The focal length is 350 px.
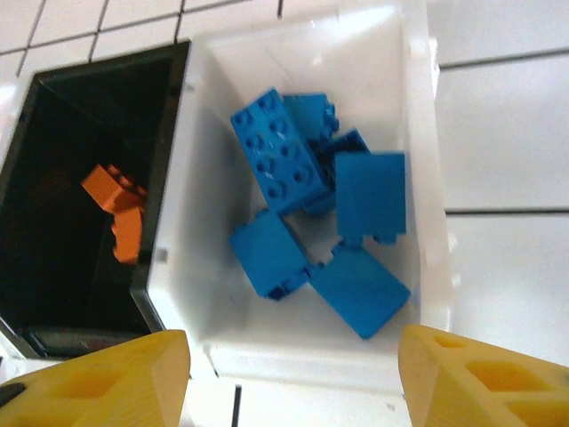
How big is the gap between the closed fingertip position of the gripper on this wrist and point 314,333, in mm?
113

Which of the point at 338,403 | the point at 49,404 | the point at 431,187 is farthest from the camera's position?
the point at 338,403

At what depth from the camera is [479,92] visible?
216mm

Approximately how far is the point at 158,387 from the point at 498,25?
0.28 m

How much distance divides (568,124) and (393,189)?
12.1 cm

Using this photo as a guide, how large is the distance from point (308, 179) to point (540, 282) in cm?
12.9

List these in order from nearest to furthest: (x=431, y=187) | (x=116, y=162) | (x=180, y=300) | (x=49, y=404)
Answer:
(x=49, y=404) < (x=431, y=187) < (x=180, y=300) < (x=116, y=162)

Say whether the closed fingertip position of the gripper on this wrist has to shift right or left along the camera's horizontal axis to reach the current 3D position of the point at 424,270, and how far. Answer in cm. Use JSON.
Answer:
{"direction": "right", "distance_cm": 4.7}

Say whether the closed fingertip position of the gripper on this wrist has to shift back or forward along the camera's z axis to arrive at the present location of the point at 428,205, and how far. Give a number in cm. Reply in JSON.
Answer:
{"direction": "forward", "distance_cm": 3.6}

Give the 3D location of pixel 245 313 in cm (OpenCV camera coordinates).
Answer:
(-2.3, 5.9, 21.4)

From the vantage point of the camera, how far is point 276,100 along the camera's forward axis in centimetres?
19.2

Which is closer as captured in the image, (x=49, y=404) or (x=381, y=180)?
(x=49, y=404)

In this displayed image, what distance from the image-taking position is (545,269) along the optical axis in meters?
0.18

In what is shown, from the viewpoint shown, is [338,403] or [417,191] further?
[338,403]

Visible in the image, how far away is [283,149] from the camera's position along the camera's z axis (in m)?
0.18

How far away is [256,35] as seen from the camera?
0.18 m

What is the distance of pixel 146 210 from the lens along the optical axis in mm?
167

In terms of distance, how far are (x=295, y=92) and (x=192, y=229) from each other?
10.7 centimetres

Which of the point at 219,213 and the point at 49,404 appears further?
the point at 219,213

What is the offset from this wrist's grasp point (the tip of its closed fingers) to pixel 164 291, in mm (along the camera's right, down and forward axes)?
(-53, -3, 57)

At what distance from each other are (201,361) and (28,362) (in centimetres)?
17.6

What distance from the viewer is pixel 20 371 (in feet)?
0.84

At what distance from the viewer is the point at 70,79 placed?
219 mm

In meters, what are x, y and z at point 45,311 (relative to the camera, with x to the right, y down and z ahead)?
(-0.152, 0.060, 0.221)

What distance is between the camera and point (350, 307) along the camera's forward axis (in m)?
0.17

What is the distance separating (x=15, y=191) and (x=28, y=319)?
7.8cm

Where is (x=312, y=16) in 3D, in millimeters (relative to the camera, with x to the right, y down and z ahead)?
(14, -99, 172)
